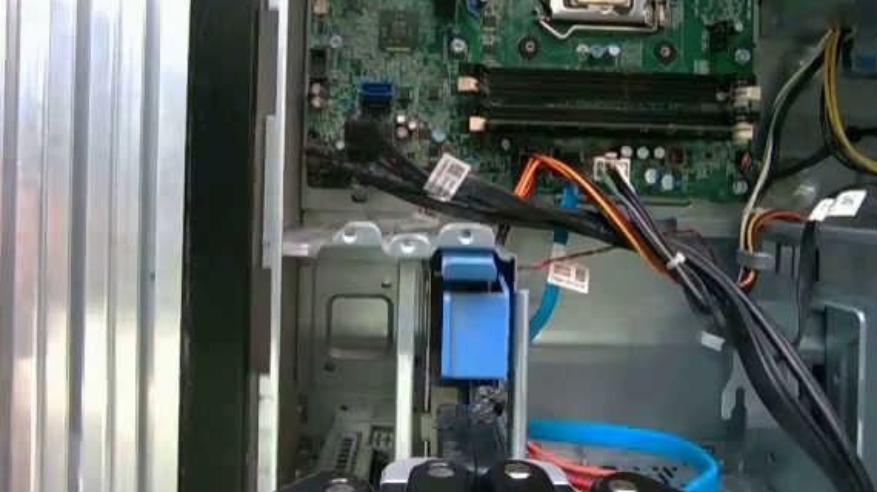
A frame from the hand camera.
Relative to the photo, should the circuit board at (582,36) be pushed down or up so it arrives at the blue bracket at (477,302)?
Down.
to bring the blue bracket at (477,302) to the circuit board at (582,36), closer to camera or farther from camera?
Farther.
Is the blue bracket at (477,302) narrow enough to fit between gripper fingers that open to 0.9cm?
No.
